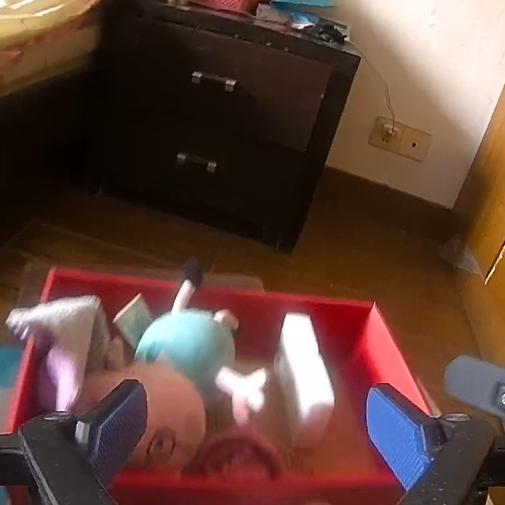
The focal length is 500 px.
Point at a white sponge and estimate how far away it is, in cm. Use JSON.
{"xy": [300, 370], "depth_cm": 35.6}
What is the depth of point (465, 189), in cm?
131.6
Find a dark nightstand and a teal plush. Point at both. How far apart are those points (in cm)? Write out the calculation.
Dark nightstand: pixel (219, 121), depth ≈ 98.6 cm
Teal plush: pixel (185, 337), depth ≈ 32.1 cm
Gap in the image plane ≈ 36.0 cm
Depth gap = 98.6 - 32.1 = 66.5 cm
Distance = √(gap in the image plane² + depth gap²) = √(36.0² + 66.5²) = 75.6 cm
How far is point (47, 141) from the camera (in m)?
0.89
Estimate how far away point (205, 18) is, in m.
0.89
